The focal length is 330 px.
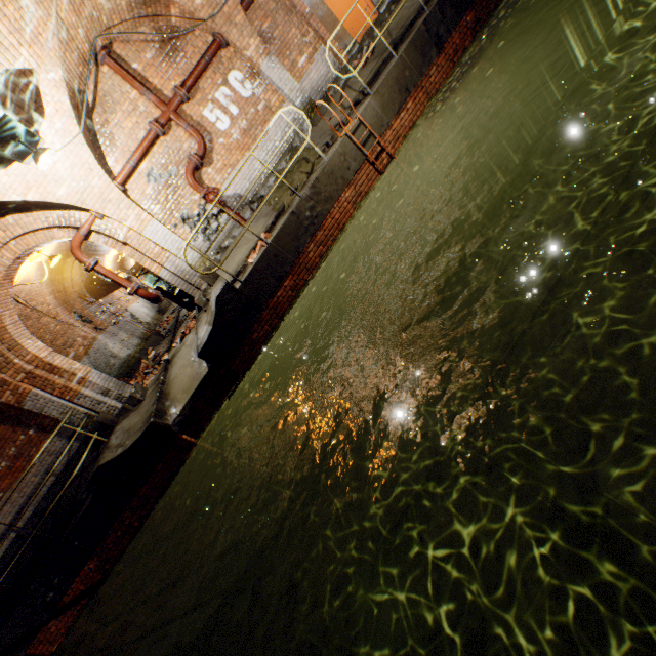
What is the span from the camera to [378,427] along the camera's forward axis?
8.38 m

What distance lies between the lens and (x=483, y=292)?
8.23 metres

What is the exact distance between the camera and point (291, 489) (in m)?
8.72

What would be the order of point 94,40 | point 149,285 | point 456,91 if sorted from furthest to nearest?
1. point 149,285
2. point 456,91
3. point 94,40

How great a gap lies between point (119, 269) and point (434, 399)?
23.0 metres

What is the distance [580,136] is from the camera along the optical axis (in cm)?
850

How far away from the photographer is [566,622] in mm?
4539

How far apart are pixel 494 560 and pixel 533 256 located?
6.47 m

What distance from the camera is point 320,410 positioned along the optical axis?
8508 millimetres

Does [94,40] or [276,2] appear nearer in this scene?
[94,40]

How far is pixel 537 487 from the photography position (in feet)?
18.0

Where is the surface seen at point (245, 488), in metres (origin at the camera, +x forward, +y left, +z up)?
(8.20, 2.06, -4.01)

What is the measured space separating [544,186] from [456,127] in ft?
9.12

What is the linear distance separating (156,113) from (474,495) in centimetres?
1079

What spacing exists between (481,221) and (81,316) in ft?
48.8

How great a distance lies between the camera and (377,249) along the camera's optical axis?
809 centimetres

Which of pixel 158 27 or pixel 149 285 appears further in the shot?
pixel 149 285

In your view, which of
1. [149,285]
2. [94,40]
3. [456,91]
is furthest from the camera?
[149,285]

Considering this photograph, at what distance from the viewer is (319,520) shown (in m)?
8.27

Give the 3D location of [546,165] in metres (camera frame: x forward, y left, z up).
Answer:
(8.72, -5.82, 4.32)

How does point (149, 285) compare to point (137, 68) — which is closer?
point (137, 68)

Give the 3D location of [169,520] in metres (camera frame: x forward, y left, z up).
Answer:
(7.66, 3.70, -4.49)

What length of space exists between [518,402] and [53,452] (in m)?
11.2
